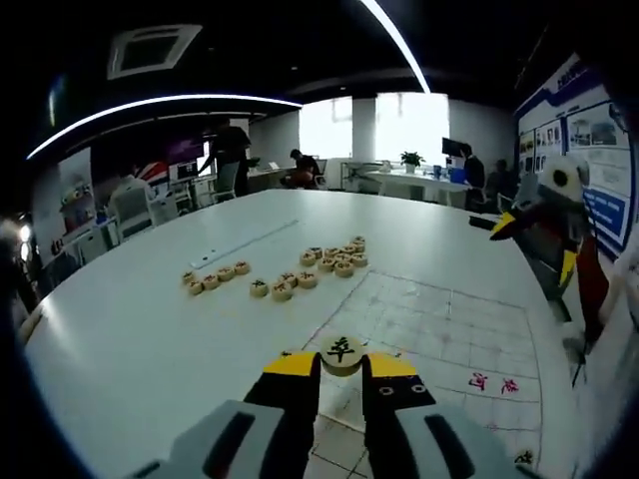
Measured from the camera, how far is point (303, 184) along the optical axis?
3.54 metres

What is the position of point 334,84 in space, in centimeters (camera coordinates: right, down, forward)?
(0.3, -385.0, 348.2)

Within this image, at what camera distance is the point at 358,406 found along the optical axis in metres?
0.13

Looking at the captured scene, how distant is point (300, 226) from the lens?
20.10 inches

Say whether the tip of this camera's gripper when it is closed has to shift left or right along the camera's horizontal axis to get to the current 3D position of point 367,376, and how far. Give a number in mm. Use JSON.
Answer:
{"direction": "right", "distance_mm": 17}

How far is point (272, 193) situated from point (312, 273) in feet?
2.83

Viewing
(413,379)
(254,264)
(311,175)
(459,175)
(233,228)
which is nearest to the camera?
(413,379)

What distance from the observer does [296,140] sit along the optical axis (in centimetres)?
512.7

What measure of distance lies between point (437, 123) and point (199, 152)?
4453 mm

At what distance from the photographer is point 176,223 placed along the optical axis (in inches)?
25.36

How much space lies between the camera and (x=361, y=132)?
4.30 metres

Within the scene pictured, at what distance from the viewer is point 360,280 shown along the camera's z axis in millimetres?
289

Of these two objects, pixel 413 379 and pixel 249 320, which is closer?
pixel 413 379

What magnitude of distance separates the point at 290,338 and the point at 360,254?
0.18 metres

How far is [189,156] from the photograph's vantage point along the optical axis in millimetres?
2176

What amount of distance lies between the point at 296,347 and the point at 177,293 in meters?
0.22

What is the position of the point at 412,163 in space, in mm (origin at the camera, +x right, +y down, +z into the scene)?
(1167, -1422, 2769)

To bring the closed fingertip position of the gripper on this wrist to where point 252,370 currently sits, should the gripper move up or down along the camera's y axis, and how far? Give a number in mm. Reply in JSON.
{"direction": "down", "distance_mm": 50}

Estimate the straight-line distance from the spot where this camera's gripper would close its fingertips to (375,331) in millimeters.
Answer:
94

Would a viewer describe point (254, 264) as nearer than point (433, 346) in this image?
No

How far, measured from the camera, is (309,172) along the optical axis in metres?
3.60

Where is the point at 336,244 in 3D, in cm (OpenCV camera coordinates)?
(0.4, -2.5, 40.0)

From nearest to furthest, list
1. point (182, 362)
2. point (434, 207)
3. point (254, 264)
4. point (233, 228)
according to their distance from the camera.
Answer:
1. point (182, 362)
2. point (254, 264)
3. point (233, 228)
4. point (434, 207)

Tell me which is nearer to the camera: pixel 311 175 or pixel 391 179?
pixel 391 179

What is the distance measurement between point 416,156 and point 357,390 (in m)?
3.26

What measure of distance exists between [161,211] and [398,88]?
498.4cm

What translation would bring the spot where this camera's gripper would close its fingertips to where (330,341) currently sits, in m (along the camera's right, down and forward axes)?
(0.000, 0.002, 0.001)
